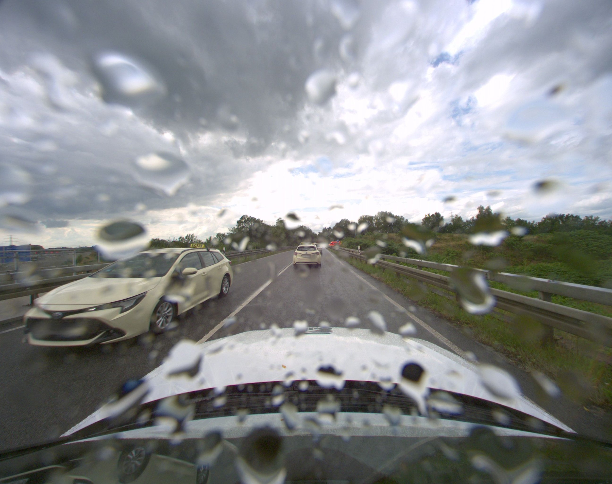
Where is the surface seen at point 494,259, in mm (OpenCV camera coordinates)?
(47444, 4790, 59007)

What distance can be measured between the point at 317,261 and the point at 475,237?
72424 millimetres

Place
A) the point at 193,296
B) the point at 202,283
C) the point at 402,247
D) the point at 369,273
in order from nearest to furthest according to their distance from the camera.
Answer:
1. the point at 193,296
2. the point at 202,283
3. the point at 369,273
4. the point at 402,247

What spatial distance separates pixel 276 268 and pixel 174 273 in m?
9.21

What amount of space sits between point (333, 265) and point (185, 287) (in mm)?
11309

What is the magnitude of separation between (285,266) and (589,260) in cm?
8061

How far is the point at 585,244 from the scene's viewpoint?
57.1 m

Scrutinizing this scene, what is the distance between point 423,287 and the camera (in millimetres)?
6582

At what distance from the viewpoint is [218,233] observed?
76286 millimetres

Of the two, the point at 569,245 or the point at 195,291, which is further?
the point at 569,245

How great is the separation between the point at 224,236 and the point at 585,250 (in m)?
98.1

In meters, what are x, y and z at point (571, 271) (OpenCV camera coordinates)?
(54.87, 6.41, 48.13)

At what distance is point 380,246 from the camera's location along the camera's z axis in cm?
4392

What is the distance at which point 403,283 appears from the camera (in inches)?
297

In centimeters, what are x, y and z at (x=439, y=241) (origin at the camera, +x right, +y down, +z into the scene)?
(3976, 15, 7044)

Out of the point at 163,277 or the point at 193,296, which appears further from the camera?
the point at 193,296

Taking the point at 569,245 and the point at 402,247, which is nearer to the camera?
the point at 402,247

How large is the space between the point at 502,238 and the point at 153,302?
92.9 metres

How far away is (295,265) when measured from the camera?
45.9 feet

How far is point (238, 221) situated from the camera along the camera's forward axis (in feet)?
260

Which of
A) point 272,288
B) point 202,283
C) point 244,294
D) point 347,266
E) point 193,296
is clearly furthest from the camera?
point 347,266

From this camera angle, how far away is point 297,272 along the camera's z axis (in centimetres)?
1174

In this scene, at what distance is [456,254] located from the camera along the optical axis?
5510 centimetres
